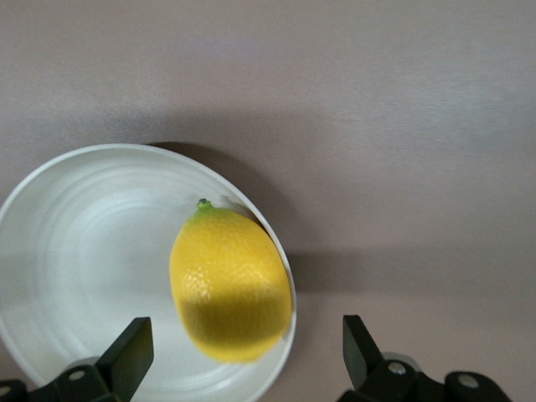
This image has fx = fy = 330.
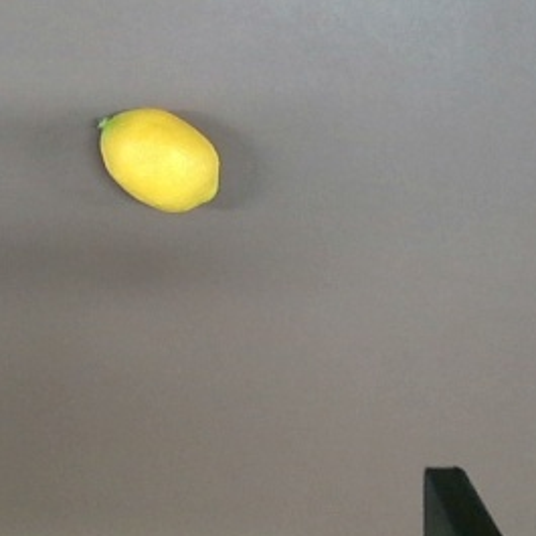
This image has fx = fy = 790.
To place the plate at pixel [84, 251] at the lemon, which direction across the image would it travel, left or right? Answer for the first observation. right
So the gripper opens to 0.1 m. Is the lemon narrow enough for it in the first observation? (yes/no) Yes.
